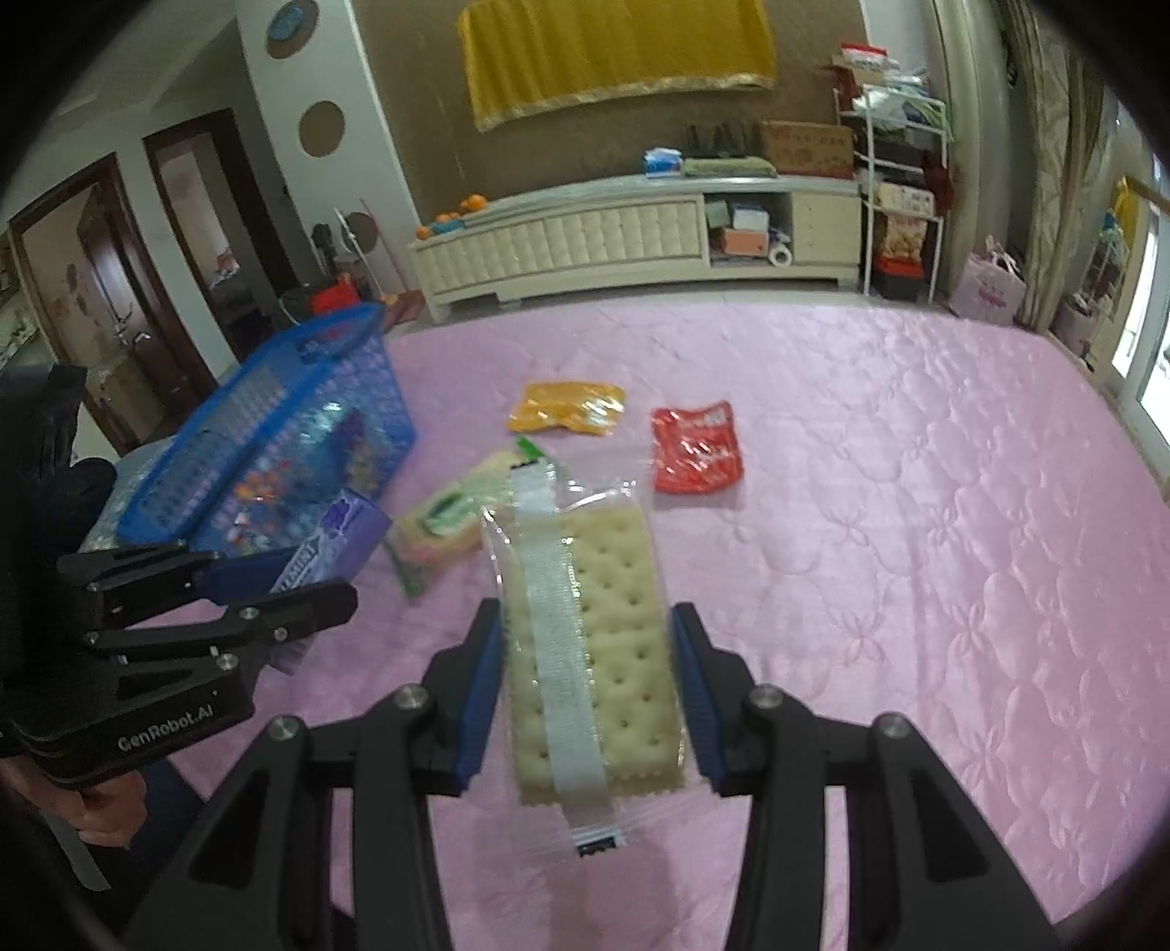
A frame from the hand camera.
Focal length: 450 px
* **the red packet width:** 60 mm
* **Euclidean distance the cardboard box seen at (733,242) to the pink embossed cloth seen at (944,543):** 1444 mm
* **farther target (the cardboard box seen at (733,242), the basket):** the cardboard box
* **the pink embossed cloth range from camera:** 223 mm
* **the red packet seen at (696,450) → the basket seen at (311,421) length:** 261 mm
